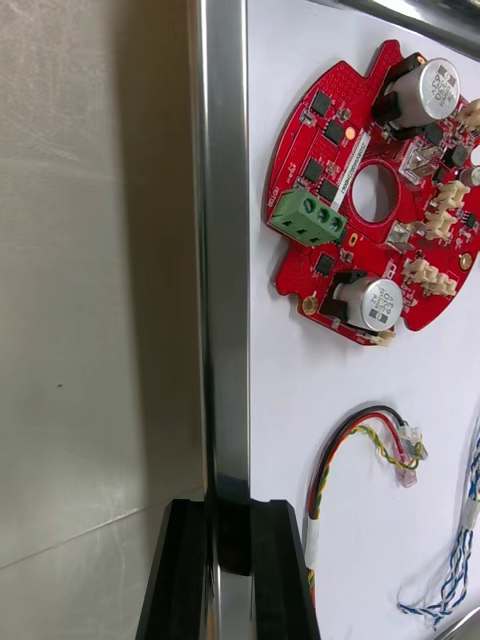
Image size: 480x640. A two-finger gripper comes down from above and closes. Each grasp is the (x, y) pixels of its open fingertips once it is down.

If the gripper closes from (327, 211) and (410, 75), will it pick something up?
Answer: No

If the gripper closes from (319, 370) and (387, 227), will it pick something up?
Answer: Yes

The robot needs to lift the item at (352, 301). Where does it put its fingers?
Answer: [[340, 356], [370, 236]]

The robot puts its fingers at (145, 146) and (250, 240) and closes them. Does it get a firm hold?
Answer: No

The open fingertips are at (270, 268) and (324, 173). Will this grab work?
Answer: Yes

